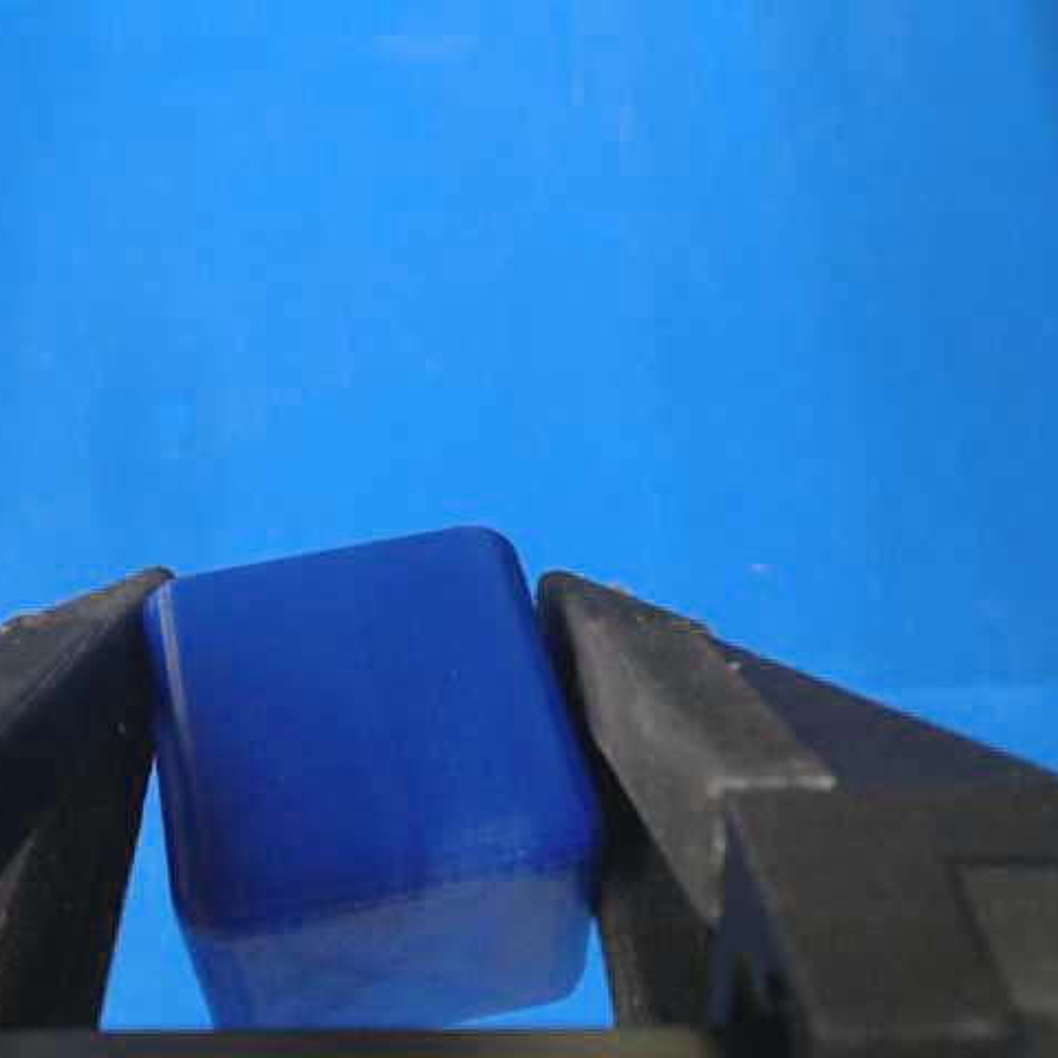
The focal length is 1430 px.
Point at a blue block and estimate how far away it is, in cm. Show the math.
Location: (380, 805)
Endpoints: (165, 827), (580, 753)
Size in pixels = √((580 - 165)² + (827 - 753)²) = 422 px
Real size ≈ 3.5 cm
Depth = focal length × real size / size in pixels = 1430 × 3.5 / 422 = 11.9 cm
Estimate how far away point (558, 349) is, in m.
0.434
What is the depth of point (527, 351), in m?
0.434
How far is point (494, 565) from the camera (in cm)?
13.2
